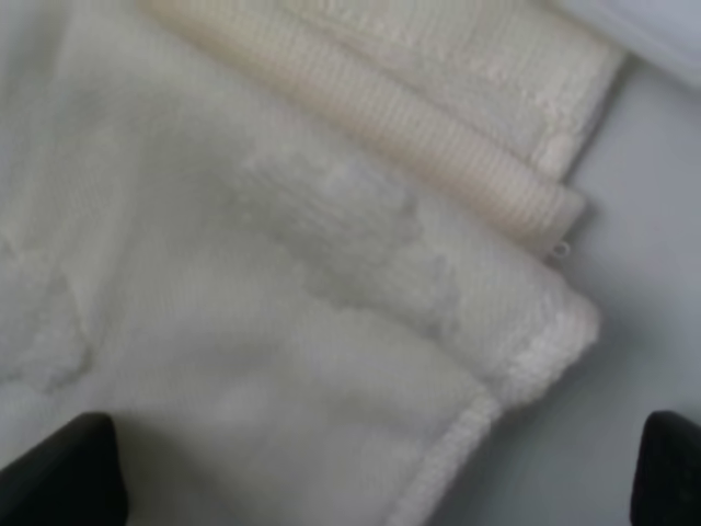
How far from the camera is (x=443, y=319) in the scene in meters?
0.10

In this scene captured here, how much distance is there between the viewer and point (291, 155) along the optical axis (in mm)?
100

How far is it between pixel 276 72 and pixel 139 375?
0.190ft

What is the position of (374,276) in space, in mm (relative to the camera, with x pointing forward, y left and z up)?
(104, -3, -2)

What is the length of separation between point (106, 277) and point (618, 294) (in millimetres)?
89

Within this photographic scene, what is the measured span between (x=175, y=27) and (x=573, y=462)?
0.353 ft

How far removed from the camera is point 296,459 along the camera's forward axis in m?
0.12

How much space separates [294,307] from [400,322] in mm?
18

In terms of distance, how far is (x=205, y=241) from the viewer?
0.11 metres

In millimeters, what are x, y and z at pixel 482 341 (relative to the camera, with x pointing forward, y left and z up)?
(102, -20, -12)

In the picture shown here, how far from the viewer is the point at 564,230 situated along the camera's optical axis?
11.2 cm

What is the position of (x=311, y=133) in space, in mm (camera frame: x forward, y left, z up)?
(100, 6, 20)

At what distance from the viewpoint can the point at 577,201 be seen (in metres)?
0.11

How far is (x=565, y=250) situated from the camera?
0.12 m

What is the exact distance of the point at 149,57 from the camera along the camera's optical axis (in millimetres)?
103

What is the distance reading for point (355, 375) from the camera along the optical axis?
0.369ft

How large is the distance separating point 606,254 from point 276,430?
0.07 meters

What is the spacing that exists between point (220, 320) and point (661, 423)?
0.233 ft
